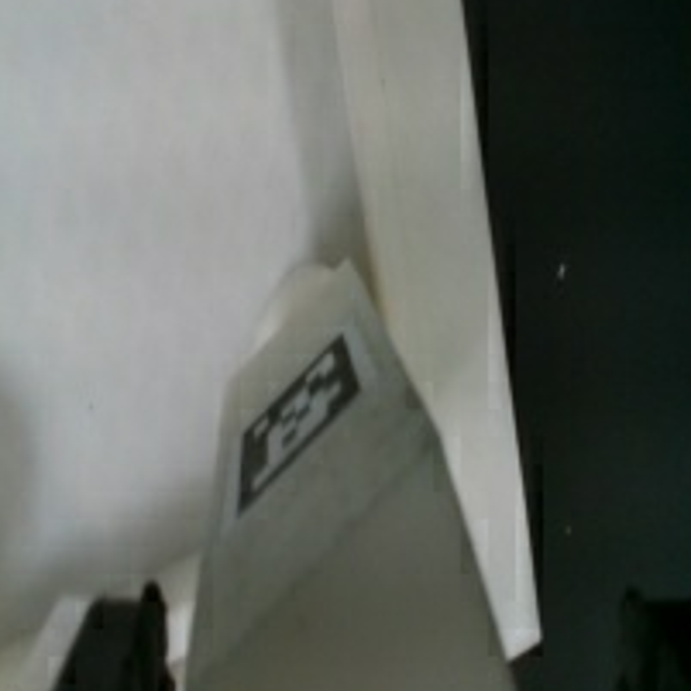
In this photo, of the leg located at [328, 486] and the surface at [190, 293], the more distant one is the surface at [190, 293].
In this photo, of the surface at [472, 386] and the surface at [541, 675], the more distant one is the surface at [541, 675].
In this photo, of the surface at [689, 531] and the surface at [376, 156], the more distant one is the surface at [689, 531].
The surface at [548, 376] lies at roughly 0.162 metres from the camera.
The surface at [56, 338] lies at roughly 0.149 metres from the camera.
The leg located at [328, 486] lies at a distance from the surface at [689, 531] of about 0.152 metres.
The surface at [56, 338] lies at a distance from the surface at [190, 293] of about 0.036 metres.
